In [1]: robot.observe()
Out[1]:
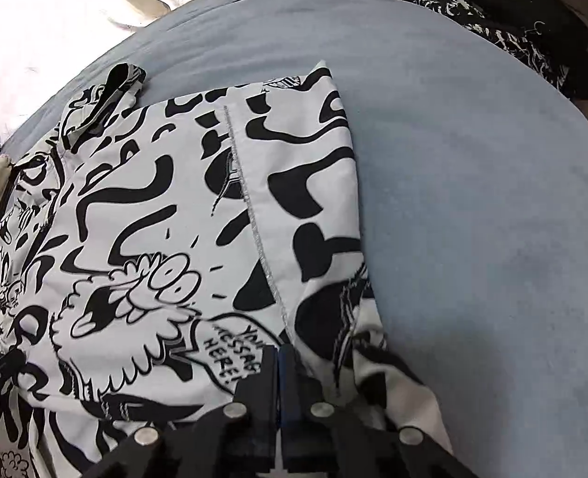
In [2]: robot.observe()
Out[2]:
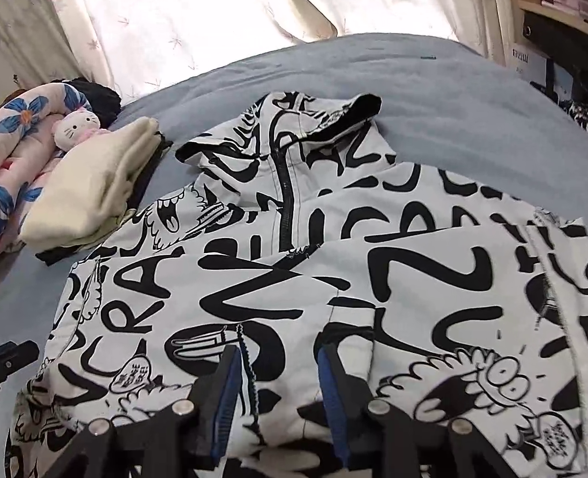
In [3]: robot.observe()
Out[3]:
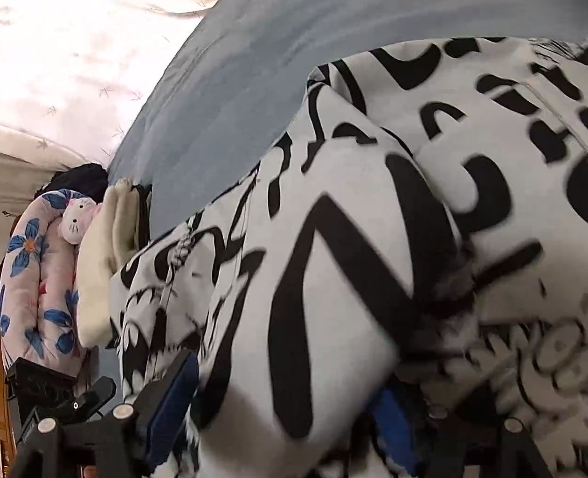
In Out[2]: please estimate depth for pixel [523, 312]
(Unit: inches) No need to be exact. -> around 7 inches
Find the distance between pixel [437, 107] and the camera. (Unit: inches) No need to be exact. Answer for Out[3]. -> around 6 inches
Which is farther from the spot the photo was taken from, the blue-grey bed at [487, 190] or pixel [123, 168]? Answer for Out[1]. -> pixel [123, 168]
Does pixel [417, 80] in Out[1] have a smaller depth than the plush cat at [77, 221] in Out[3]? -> yes
